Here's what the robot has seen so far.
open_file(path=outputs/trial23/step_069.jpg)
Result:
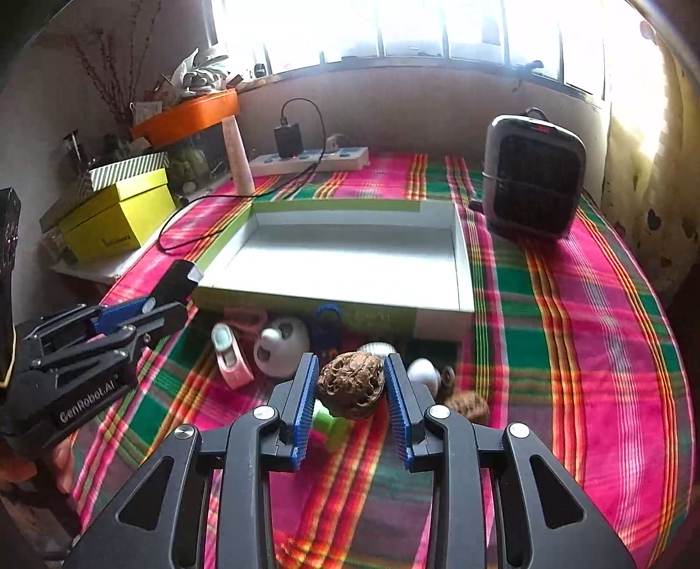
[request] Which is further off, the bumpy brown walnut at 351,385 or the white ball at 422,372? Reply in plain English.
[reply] The more distant is the white ball.
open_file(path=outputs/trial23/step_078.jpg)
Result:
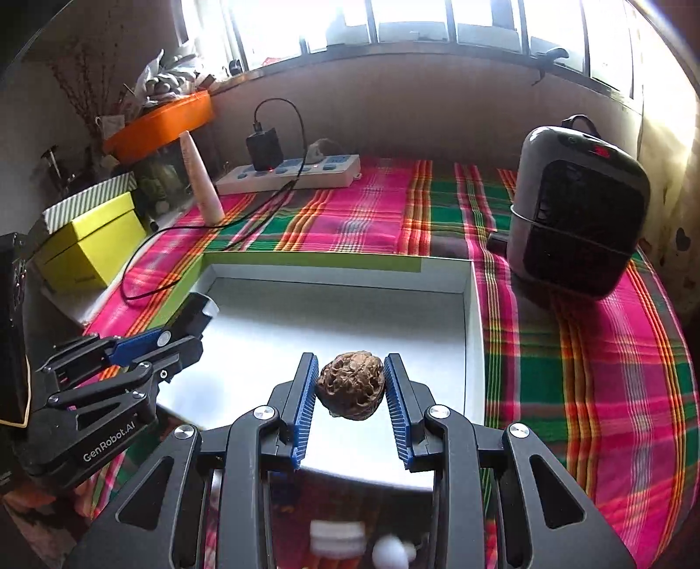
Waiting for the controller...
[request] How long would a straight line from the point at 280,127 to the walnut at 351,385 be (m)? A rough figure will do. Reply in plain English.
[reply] Roughly 0.55m in a straight line.
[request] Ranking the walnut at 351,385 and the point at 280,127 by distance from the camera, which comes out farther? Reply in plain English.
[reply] The point at 280,127, I'd say.
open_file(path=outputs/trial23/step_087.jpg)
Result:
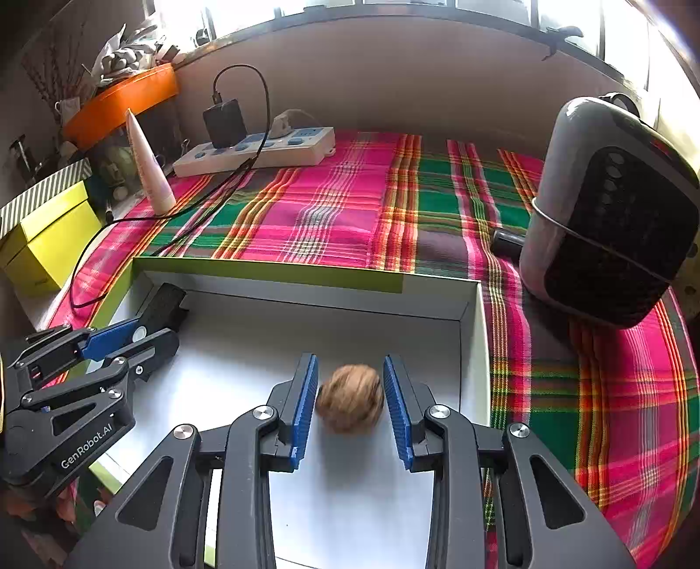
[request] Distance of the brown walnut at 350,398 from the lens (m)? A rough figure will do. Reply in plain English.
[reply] Close to 0.10m.
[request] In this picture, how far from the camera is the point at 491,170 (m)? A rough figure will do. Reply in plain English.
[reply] About 0.26m from the camera.
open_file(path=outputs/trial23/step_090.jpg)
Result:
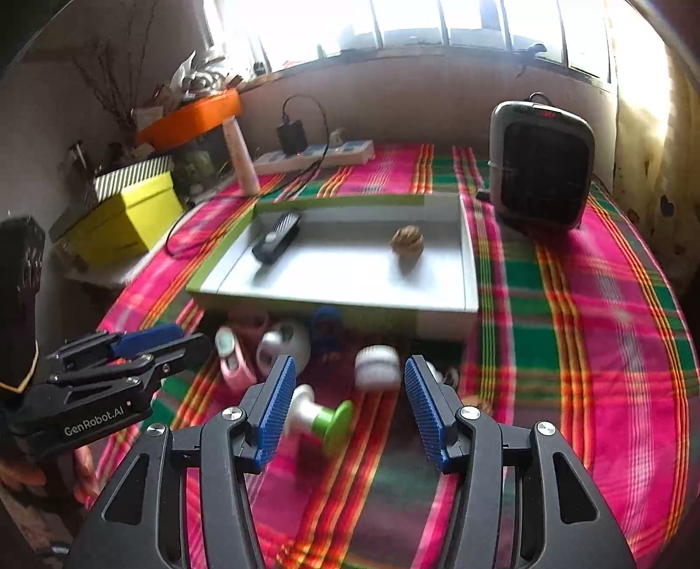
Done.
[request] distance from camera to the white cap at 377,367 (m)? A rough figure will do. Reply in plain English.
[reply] 0.15m, roughly.
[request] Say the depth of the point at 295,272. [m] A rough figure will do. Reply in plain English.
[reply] 0.25m, roughly.
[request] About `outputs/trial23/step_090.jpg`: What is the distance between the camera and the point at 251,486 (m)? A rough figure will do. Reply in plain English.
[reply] It's 0.13m away.
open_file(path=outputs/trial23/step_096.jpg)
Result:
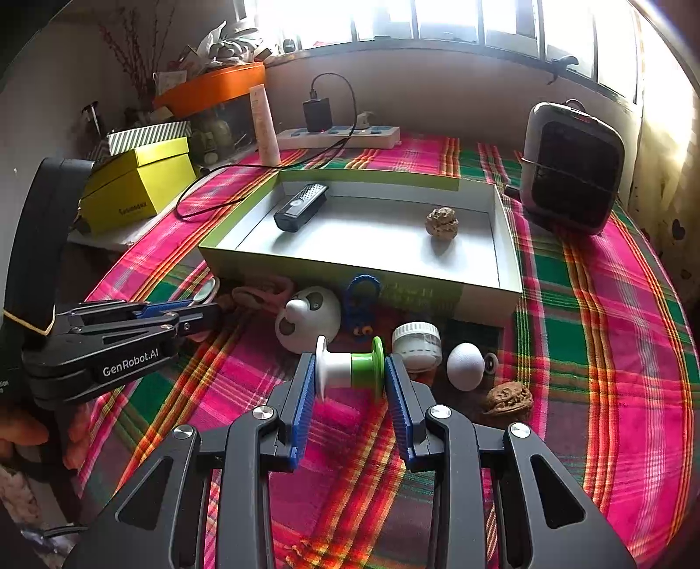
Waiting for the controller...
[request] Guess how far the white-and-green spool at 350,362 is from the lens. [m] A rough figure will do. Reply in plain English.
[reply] It's 0.12m away.
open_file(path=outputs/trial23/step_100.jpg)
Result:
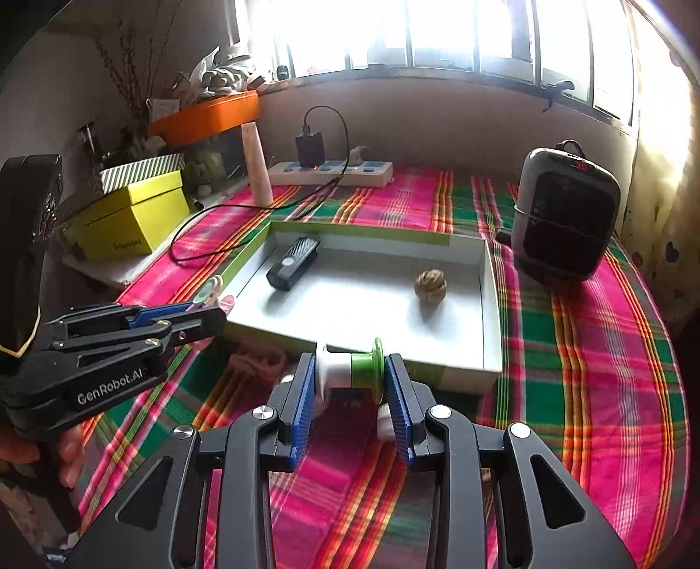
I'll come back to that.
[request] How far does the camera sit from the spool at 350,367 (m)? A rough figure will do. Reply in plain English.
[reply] I'd estimate 0.12m.
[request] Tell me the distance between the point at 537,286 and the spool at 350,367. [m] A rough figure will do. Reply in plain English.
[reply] 0.23m or so.
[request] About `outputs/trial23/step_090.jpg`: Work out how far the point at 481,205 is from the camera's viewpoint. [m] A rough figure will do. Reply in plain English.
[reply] It's roughly 0.28m from the lens.
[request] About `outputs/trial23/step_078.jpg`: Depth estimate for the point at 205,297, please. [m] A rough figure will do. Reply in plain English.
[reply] 0.16m, roughly.
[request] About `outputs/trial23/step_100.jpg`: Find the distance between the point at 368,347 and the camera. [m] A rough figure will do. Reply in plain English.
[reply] The point at 368,347 sits about 0.21m away.
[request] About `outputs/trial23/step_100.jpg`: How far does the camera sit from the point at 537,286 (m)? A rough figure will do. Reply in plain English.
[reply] It's roughly 0.23m from the lens.
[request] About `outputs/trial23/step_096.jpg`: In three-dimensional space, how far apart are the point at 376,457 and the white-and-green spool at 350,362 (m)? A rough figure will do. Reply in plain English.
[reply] Close to 0.05m.
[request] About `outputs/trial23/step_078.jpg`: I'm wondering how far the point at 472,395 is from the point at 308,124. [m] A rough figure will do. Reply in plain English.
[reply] It's about 0.53m.
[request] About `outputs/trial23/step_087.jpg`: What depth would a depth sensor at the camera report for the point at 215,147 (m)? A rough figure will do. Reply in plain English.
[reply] Roughly 0.31m.
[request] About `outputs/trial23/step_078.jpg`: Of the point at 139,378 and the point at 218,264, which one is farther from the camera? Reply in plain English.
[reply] That's the point at 218,264.
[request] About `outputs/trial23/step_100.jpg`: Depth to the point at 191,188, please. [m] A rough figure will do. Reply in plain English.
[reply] About 0.52m.
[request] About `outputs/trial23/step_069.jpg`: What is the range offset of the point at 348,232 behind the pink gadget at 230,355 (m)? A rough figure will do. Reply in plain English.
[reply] Close to 0.12m.
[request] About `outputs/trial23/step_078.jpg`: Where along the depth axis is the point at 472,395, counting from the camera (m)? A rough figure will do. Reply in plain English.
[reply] Roughly 0.13m from the viewpoint.
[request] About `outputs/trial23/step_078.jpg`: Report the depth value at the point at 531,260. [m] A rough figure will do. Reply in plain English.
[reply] Roughly 0.17m.
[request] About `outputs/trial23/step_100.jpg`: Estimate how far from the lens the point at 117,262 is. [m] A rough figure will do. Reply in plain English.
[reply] I'd say 0.38m.
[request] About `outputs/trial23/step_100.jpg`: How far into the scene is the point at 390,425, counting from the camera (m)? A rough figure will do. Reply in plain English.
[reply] The point at 390,425 sits about 0.14m away.
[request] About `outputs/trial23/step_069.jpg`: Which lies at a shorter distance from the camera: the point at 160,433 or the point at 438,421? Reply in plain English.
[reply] The nearer one is the point at 438,421.
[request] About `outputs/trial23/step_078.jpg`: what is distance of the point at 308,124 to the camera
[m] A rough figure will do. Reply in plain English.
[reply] It's roughly 0.45m from the lens.
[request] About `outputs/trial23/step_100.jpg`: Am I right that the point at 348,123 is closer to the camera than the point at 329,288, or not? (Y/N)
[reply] N.
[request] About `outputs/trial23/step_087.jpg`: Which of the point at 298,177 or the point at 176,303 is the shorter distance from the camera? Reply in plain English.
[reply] Looks like the point at 176,303.
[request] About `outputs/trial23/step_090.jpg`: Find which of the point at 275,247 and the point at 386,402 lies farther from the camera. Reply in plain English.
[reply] I think the point at 275,247.
